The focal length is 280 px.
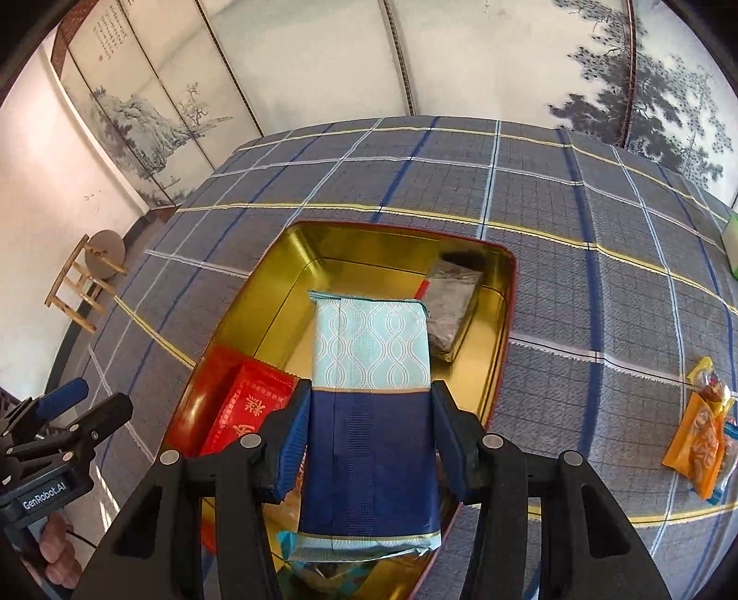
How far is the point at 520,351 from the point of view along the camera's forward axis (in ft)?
0.553

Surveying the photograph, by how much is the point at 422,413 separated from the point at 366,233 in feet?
0.459

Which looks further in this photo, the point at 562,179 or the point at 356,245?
the point at 562,179

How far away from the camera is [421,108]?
522mm

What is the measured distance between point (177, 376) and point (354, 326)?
0.217 metres

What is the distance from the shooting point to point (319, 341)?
0.392 feet

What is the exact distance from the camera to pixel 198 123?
2.557 ft

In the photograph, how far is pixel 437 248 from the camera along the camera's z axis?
0.184 meters

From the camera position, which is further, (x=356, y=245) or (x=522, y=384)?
(x=356, y=245)

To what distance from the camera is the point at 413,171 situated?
11.92 inches

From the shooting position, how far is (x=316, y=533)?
78 millimetres

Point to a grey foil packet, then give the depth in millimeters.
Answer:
(455, 305), 167 millimeters

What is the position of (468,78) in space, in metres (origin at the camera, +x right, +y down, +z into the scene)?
(0.202, -0.483, 0.409)

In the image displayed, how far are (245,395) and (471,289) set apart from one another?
0.557 ft

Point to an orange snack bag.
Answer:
(701, 439)

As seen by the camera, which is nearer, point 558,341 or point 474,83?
point 558,341

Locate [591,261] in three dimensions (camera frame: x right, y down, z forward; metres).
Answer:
(0.189, -0.044, 0.186)

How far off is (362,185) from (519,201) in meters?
0.175

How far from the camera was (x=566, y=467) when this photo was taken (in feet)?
0.190

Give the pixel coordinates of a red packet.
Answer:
[245, 406]
